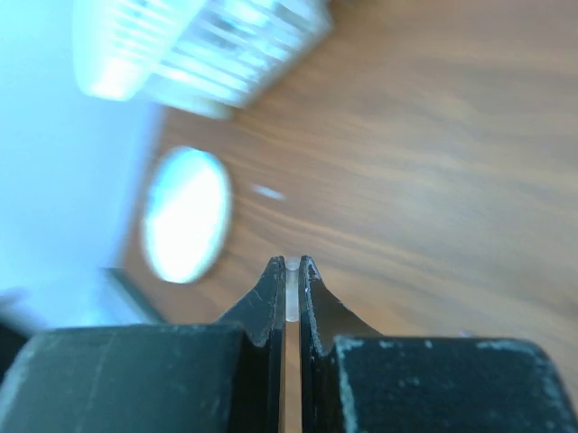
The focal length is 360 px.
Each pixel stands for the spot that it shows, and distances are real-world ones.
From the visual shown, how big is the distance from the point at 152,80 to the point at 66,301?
1.743 feet

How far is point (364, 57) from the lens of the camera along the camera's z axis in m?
0.39

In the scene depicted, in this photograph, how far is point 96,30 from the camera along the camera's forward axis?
600 millimetres

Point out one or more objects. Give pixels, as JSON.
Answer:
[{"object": "small pale translucent pen cap", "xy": [293, 268]}]

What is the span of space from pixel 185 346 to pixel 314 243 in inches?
14.21

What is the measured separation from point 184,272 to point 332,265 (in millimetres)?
267

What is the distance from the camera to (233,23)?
14.57 inches

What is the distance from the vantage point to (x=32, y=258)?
63.9 centimetres

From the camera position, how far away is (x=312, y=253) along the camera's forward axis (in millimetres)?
393

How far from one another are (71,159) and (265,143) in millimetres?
396

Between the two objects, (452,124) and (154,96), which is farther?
(154,96)

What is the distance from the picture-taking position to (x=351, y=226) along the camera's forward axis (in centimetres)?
36.4

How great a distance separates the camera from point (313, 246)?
15.48 inches

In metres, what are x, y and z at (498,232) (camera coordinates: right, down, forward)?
(0.157, 0.008, 0.274)

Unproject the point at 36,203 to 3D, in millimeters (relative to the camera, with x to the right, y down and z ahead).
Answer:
(-457, -33, 617)

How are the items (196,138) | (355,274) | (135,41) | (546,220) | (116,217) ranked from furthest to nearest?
(116,217), (196,138), (135,41), (355,274), (546,220)

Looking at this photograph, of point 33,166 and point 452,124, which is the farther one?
point 33,166

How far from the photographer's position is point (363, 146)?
0.37 meters
